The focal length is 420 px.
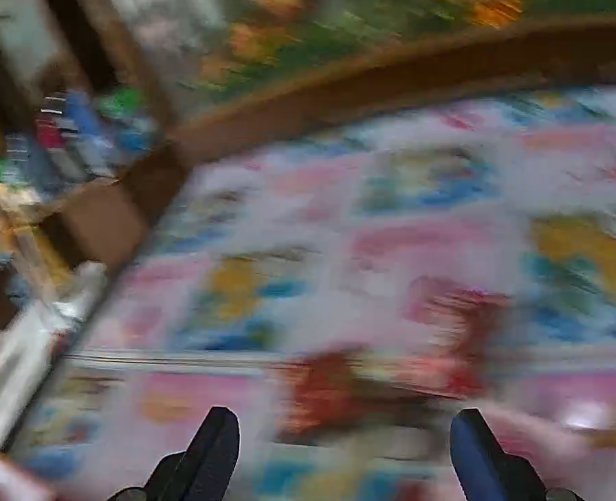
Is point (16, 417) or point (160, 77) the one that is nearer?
point (16, 417)

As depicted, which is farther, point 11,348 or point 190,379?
point 11,348

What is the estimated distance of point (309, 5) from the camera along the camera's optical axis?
44.68 inches

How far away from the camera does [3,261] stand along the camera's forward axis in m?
3.290

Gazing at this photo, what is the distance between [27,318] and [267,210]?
11.404 ft

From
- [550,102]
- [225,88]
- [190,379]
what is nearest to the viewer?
[190,379]

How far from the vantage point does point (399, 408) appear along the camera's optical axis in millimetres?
211

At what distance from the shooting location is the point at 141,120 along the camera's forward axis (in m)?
1.407

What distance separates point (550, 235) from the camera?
26.7 cm

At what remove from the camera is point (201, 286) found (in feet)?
1.335

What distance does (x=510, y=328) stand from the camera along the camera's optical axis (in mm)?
220

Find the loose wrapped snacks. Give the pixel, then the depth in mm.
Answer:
(324, 391), 234 mm

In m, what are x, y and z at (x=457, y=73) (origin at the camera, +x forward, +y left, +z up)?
(1.081, -0.411, 0.515)

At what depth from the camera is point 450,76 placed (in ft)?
3.577

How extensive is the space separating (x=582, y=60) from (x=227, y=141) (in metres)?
1.154

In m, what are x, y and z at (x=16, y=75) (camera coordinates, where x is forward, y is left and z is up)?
(1.754, 1.583, 1.003)

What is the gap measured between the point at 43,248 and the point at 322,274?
202.3 cm

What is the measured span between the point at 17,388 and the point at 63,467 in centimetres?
253.9
